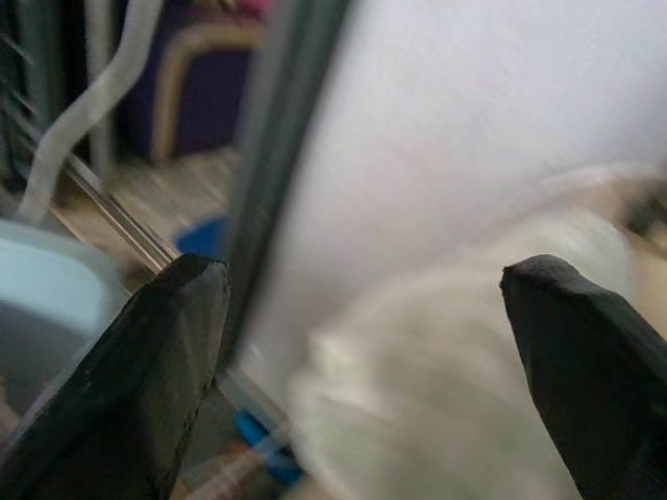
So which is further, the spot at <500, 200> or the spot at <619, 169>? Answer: My answer is the spot at <500, 200>.
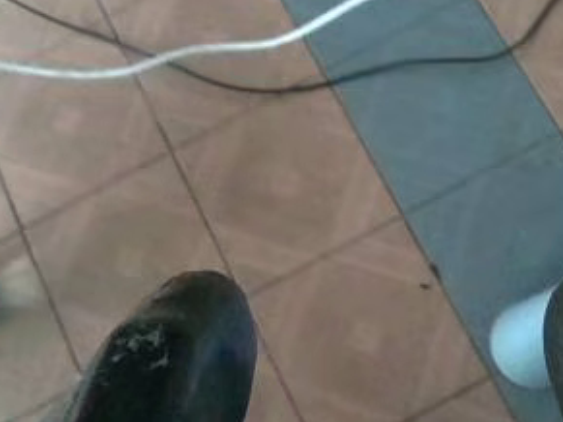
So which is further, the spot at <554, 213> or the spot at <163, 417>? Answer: My answer is the spot at <554, 213>.
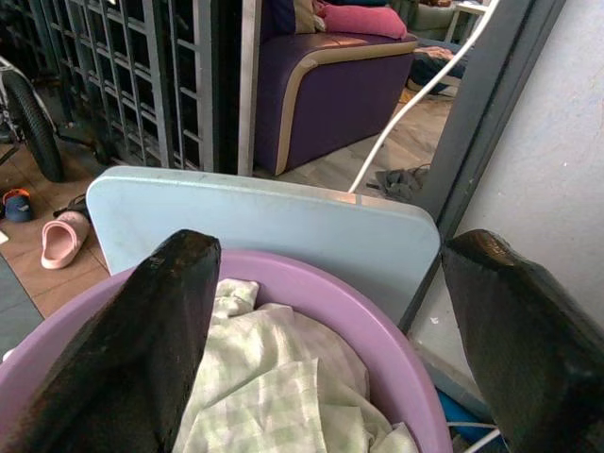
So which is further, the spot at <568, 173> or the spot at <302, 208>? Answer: My answer is the spot at <568, 173>.
